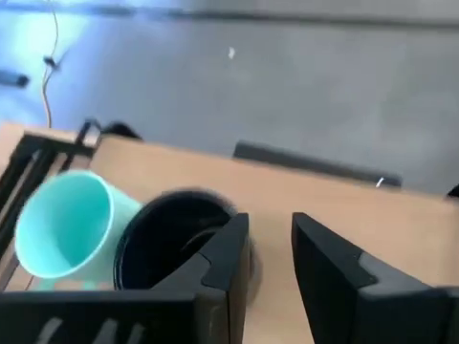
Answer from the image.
Sideways distance, fingertips to the small teal mug?
1: 16.6 centimetres to the left
2: 16.6 centimetres to the right

1: 16.6 centimetres to the left

Along the approach direction, how far is the small teal mug past the fingertips?
1: 24.2 centimetres
2: 16.0 centimetres

2: 16.0 centimetres

